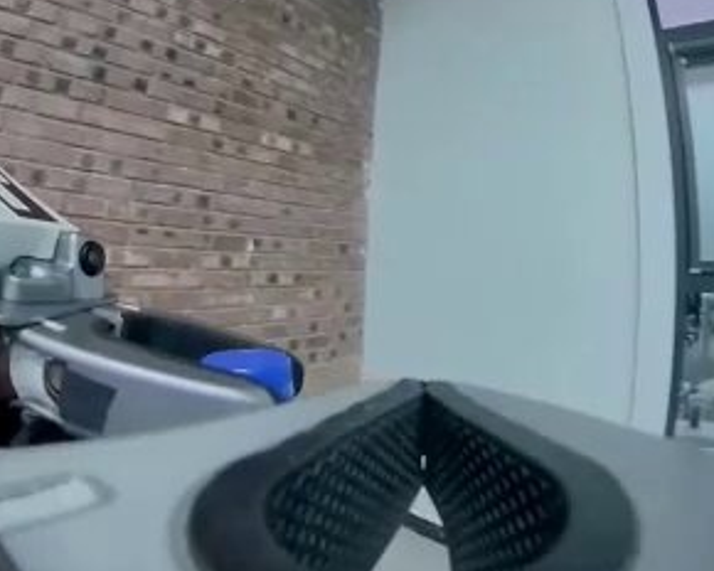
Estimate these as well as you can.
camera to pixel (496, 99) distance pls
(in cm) 107
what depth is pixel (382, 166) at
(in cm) 147
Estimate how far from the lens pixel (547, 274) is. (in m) 1.00
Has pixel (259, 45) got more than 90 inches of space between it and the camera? no
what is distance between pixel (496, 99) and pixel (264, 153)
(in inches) 32
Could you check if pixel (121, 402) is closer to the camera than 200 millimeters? yes
